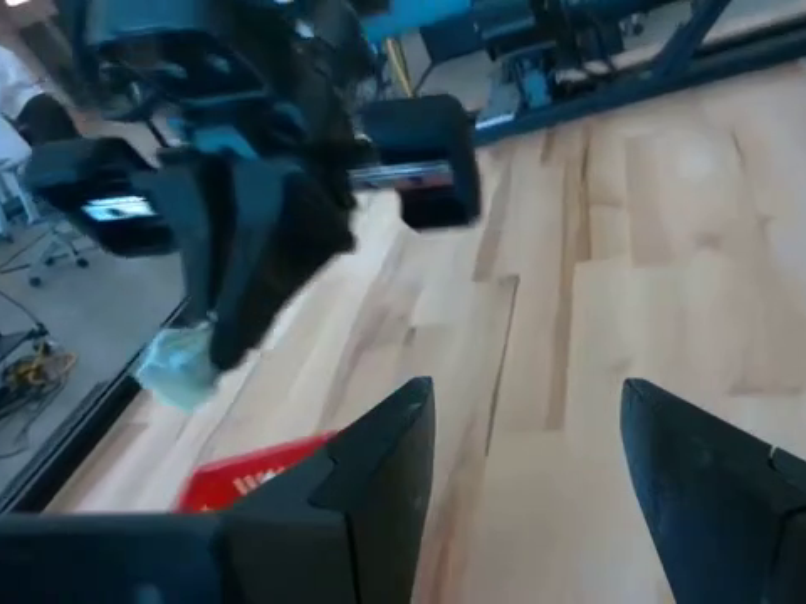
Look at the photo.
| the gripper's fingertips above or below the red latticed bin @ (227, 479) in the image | above |
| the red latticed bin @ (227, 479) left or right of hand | left |
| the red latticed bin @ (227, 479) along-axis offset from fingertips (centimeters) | 14.9 |
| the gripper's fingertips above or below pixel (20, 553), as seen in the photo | above |
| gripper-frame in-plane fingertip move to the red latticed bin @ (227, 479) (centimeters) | left 14.9, then down 13.4 |
